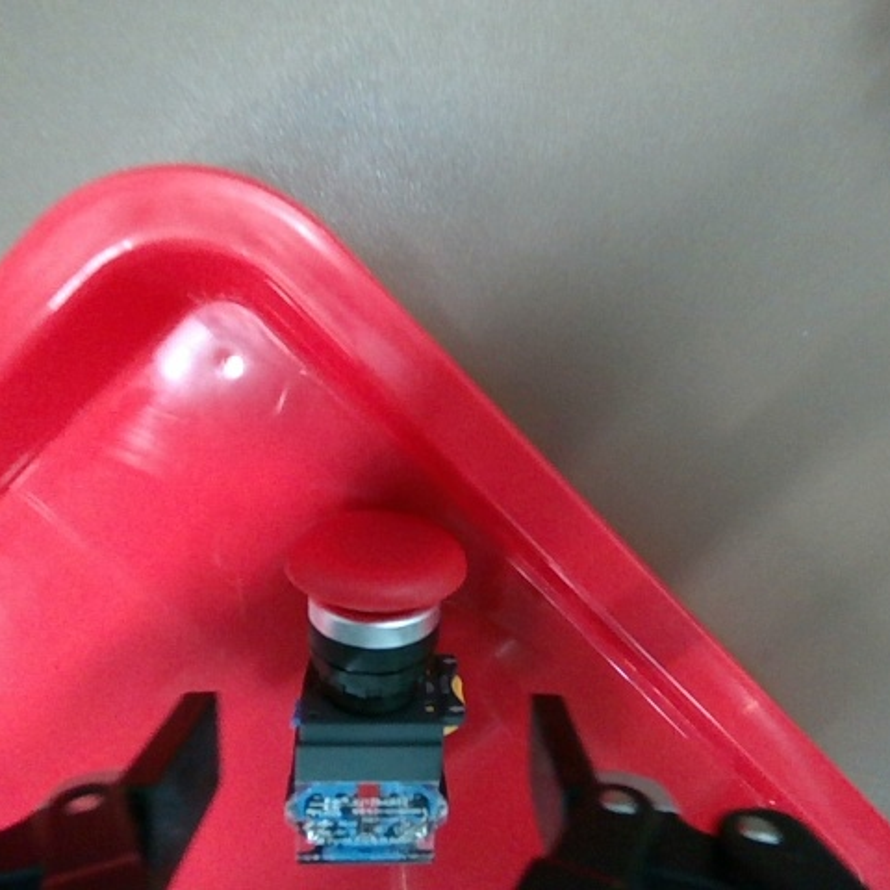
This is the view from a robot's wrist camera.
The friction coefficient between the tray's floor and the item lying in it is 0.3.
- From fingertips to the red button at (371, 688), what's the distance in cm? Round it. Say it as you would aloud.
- two centimetres
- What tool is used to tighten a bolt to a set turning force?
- A torque wrench
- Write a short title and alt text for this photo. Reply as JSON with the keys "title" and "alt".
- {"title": "Push button in a red tray", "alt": "A mushroom-head push button with a black body and a clear blue base lies in a shiny red tray on a grey surface, with dark gripper jaws at the bottom edge."}
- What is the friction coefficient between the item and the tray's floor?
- The friction coefficient is 0.3.
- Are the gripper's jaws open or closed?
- Open, with a gap between them
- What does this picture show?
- It shows a red mushroom-head push button with a black body lying in a red plastic tray on a grey surface, with the dark jaws of a gripper on either side at the bottom.
